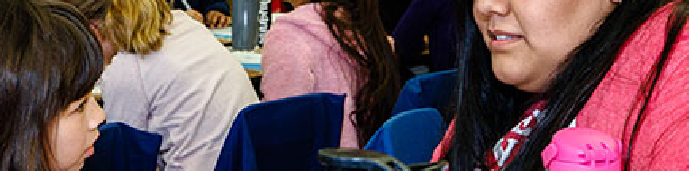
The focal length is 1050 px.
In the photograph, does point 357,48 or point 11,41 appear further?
point 357,48

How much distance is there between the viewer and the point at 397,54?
3.83m

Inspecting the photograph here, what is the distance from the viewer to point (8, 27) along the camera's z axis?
4.09 ft

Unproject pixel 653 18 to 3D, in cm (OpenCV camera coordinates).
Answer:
(30, -7, 103)

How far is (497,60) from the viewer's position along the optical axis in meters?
1.10

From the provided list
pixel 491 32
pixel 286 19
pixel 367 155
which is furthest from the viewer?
pixel 286 19

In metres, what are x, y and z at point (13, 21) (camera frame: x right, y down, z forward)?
(-0.40, -0.08, 1.26)

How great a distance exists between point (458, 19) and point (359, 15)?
5.53ft

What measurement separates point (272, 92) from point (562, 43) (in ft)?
5.76

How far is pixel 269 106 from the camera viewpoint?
2.00 metres

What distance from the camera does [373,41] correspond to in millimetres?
2871

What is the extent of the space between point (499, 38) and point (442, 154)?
25 cm

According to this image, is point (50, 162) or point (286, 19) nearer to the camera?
point (50, 162)

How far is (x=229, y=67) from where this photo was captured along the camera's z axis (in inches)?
99.2

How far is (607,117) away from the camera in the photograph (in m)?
0.99

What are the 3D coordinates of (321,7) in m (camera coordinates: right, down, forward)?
(-0.06, -0.22, 2.88)

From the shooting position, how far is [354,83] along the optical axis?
9.25 feet

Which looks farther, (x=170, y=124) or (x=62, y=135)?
(x=170, y=124)

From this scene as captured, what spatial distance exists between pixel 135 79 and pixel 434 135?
803 mm

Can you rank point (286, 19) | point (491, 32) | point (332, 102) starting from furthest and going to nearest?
point (286, 19)
point (332, 102)
point (491, 32)

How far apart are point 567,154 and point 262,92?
2221mm

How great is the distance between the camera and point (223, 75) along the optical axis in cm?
250

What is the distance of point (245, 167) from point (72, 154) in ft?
2.37
